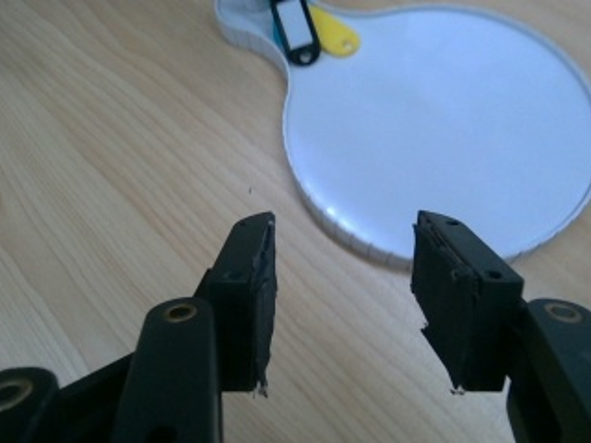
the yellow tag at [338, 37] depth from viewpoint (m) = 0.24
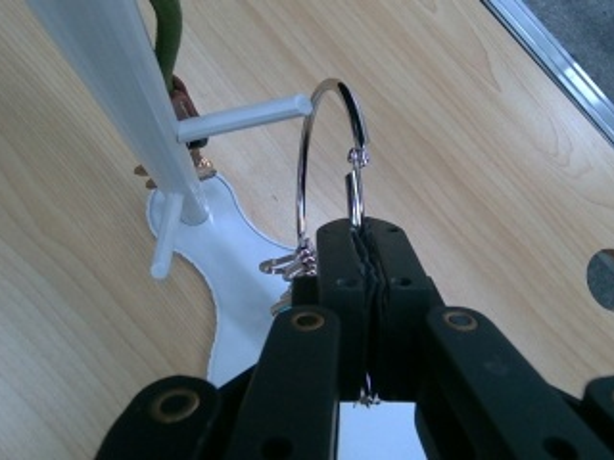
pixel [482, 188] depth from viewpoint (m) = 0.31
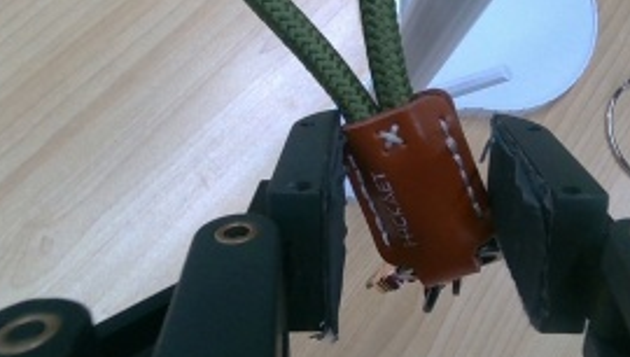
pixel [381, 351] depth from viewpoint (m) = 0.28
